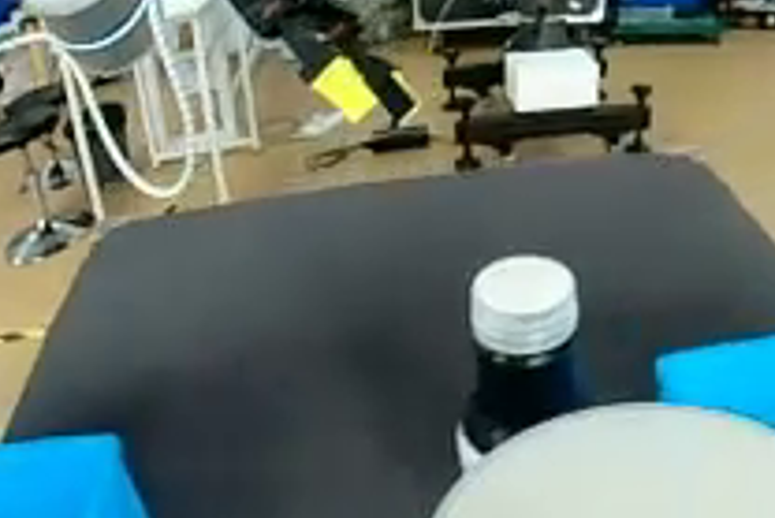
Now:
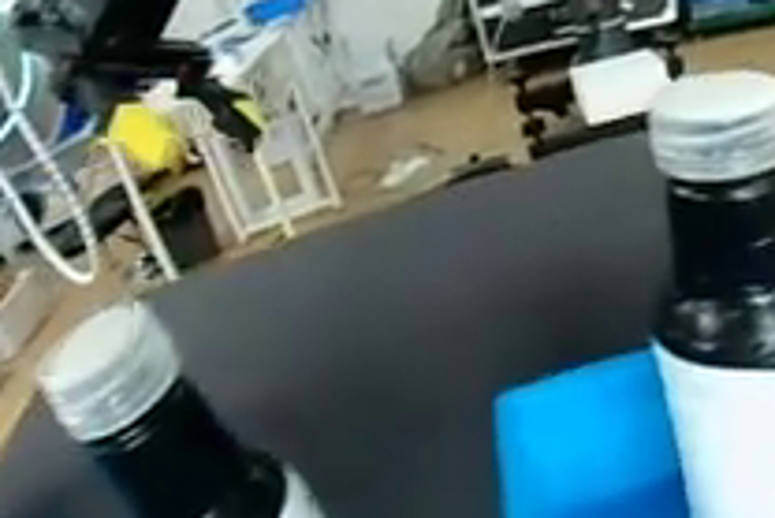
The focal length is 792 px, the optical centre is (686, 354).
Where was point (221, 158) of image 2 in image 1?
[153, 77]
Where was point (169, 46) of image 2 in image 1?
[337, 5]
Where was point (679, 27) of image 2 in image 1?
[605, 30]
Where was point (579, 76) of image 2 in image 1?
[513, 62]
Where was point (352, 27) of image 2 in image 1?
out of view
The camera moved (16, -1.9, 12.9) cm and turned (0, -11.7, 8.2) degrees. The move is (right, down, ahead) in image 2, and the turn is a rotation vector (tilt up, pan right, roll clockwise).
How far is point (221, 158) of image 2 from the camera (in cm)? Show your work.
In image 1: (153, 77)
Lens distortion: too large to triangulate
Estimated depth ≈ 253.1 cm
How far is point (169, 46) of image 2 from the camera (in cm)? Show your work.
In image 1: (337, 5)
Lens distortion: too large to triangulate
Estimated depth ≈ 41.2 cm
